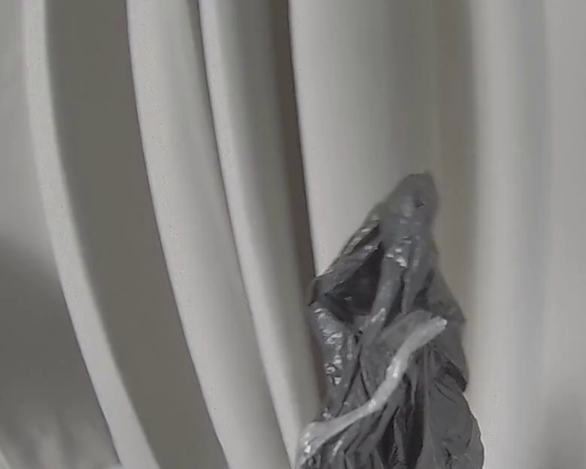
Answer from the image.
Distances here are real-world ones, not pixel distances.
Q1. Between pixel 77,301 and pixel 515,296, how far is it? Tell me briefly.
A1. 370 millimetres or so.

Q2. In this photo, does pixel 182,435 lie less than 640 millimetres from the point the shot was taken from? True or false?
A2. True.

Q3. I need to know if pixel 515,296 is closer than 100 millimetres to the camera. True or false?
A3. False.

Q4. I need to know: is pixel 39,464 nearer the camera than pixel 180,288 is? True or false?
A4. False.

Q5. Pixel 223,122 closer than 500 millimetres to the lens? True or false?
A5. True.

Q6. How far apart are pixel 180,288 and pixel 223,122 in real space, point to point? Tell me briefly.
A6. 114 millimetres

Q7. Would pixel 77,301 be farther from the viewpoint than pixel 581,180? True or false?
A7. True.

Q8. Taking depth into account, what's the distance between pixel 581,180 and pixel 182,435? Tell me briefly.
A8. Just about 410 millimetres.

